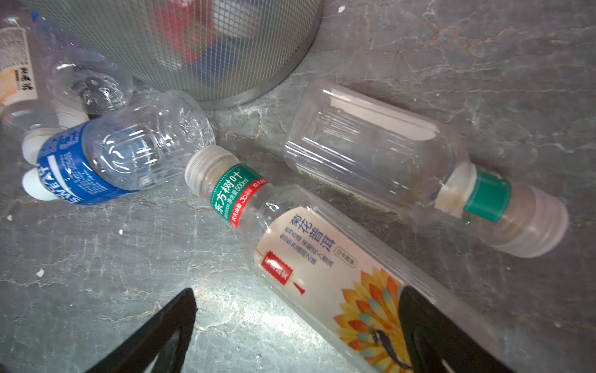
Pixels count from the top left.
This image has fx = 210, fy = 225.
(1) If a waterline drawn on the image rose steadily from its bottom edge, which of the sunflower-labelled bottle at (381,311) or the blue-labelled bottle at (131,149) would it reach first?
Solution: the sunflower-labelled bottle
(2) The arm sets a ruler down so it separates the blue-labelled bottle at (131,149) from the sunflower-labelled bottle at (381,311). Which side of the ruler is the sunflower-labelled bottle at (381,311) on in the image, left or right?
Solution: right
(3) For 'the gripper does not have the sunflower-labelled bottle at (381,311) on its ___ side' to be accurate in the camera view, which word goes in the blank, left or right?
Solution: left
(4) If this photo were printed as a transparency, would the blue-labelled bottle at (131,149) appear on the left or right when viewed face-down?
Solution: right
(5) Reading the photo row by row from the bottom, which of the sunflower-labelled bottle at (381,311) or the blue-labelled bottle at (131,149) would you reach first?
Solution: the sunflower-labelled bottle
